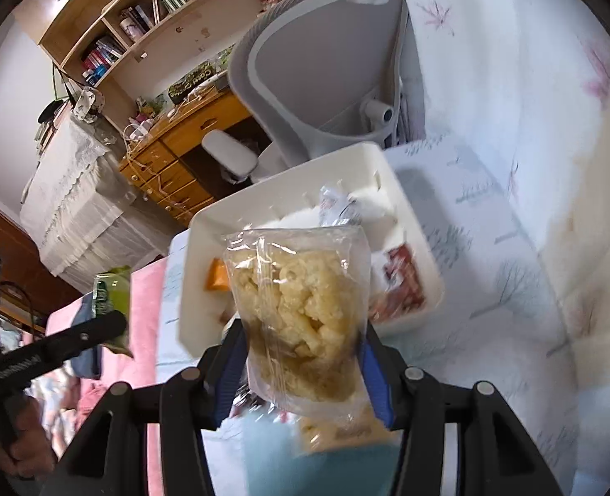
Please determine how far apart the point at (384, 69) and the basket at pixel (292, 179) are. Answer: About 45.6 cm.
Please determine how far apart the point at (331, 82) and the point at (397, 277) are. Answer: About 40.1 cm.
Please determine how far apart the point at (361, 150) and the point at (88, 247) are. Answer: About 184.7 cm.
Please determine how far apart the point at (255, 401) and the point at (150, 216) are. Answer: About 140.2 cm.
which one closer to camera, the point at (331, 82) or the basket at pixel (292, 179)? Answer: I'd say the basket at pixel (292, 179).
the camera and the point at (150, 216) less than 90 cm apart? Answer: no
